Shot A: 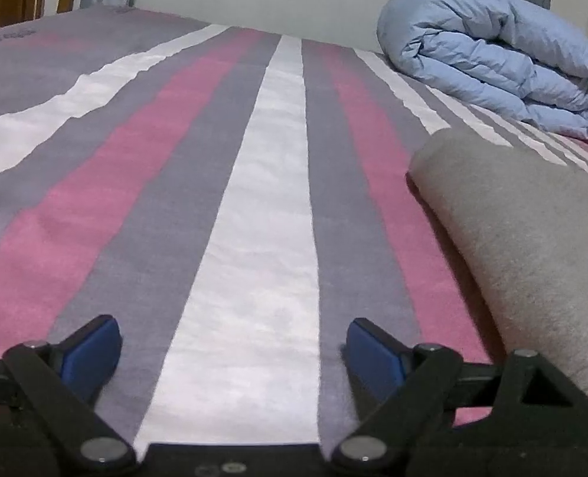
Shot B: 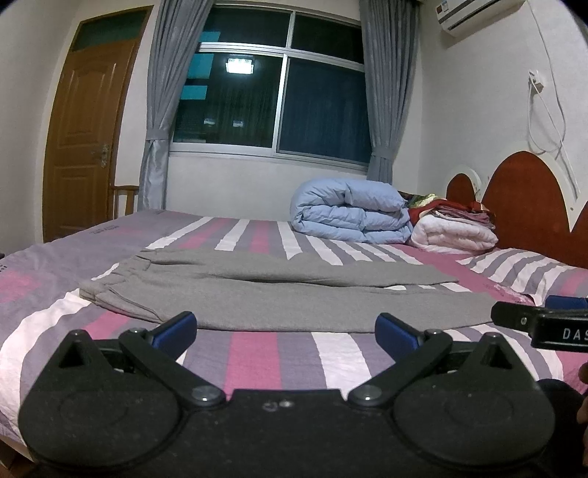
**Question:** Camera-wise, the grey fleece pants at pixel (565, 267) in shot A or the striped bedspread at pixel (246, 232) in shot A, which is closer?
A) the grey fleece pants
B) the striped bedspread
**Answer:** A) the grey fleece pants

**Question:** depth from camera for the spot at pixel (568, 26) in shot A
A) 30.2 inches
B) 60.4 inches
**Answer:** A) 30.2 inches

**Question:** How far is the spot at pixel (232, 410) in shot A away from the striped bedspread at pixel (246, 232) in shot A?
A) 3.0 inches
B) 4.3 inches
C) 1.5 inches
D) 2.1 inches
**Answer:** B) 4.3 inches

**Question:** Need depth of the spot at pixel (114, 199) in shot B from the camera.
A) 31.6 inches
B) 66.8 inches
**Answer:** B) 66.8 inches

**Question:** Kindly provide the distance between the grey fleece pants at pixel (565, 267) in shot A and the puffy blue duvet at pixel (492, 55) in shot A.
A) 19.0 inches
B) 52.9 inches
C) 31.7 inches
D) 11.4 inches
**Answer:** C) 31.7 inches

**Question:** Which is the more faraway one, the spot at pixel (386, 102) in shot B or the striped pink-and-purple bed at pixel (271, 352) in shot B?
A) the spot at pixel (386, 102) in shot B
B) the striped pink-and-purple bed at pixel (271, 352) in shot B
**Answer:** A) the spot at pixel (386, 102) in shot B

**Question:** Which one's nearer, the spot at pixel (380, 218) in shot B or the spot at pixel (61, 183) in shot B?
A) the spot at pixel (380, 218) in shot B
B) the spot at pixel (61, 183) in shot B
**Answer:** A) the spot at pixel (380, 218) in shot B

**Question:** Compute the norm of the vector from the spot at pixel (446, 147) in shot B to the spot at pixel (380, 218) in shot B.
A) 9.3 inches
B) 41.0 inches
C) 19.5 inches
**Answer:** B) 41.0 inches

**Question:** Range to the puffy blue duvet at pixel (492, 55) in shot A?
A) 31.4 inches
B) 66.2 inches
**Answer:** A) 31.4 inches

